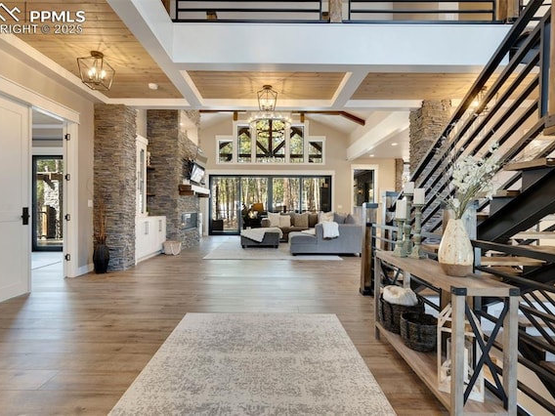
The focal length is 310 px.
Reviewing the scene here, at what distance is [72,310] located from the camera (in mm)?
3357

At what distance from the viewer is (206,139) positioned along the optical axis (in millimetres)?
12248

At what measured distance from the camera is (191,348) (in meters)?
2.47

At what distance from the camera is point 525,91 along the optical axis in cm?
214

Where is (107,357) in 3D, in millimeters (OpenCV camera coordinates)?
(-1267, 1121, 2339)

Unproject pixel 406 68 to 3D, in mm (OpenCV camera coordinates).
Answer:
(1583, -1703, 3856)

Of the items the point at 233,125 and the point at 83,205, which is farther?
the point at 233,125

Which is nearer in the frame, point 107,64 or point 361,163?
point 107,64

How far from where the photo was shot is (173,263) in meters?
6.17

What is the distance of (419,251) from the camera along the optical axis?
2.43 metres

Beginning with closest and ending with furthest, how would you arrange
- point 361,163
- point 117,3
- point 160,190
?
point 117,3, point 160,190, point 361,163

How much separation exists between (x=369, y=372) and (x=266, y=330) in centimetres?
99

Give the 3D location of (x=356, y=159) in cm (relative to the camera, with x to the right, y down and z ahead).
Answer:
(301, -185, 1204)

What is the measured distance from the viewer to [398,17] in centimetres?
647

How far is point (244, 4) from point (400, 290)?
6.58 metres

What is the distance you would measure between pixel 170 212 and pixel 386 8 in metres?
6.72

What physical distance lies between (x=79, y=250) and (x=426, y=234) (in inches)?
198

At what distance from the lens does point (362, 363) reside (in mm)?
2248

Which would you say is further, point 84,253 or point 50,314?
point 84,253

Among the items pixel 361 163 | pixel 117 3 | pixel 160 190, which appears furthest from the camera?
pixel 361 163

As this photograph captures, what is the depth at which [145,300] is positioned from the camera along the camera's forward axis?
373 cm

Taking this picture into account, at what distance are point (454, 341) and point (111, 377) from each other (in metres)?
2.10

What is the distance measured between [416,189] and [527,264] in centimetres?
86
